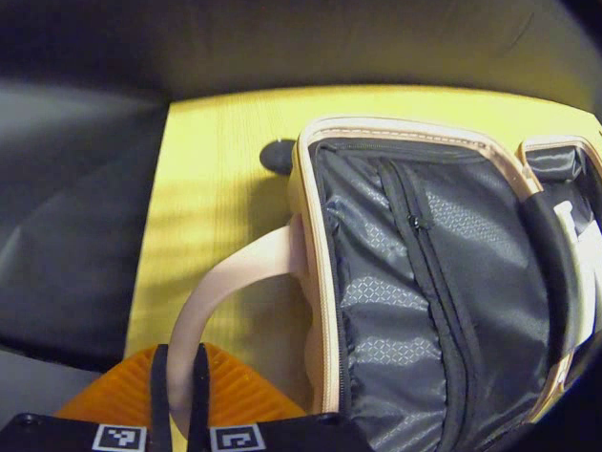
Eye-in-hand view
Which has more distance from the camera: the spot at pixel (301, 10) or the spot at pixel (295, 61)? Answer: The spot at pixel (295, 61).
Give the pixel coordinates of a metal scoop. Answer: Not in view.
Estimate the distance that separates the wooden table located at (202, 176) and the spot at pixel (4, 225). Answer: 25.9 cm.
